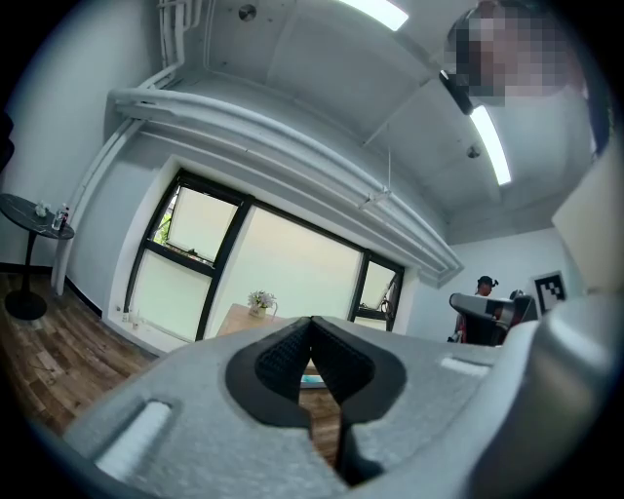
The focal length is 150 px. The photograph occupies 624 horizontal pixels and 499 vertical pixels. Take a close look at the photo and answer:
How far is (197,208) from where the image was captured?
1.39m

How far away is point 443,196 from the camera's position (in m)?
2.22

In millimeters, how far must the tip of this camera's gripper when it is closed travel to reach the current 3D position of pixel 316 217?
1495

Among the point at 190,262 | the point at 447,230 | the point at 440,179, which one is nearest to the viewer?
the point at 190,262

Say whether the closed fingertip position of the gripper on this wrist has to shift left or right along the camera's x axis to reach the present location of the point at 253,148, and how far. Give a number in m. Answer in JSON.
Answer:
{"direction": "left", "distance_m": 0.494}

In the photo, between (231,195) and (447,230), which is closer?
(231,195)

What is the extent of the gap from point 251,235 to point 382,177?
1.87 m

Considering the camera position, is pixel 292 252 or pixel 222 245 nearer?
pixel 222 245

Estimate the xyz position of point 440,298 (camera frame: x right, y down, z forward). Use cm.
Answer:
(253.6, 102.0, 231.4)

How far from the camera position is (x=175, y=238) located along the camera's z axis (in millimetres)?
1326

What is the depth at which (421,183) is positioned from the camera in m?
2.19

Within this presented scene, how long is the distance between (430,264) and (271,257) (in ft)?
8.85

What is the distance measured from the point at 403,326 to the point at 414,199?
2.07 metres

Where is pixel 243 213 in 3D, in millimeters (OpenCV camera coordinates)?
(-718, -350, 1426)

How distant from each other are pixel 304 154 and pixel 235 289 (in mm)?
1450

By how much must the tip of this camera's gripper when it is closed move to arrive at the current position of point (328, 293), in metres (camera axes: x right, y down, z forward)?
(0.183, 0.524, 1.677)

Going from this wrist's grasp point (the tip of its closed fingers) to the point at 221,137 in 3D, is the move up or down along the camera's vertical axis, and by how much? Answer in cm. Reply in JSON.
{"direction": "up", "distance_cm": 97.7}

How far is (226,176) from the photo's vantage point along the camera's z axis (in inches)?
47.81

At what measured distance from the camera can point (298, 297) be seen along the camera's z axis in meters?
1.64

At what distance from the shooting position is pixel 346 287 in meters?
1.90

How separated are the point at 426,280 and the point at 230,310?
2.89 m

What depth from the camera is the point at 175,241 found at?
1.33 metres

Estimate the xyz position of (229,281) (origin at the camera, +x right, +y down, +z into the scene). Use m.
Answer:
(-0.858, 0.347, 1.389)

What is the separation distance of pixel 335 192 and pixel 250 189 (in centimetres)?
85.5

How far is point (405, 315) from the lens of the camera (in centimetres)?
195.3

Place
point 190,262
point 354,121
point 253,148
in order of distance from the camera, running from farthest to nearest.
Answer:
point 354,121 > point 190,262 > point 253,148

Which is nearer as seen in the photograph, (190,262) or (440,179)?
(190,262)
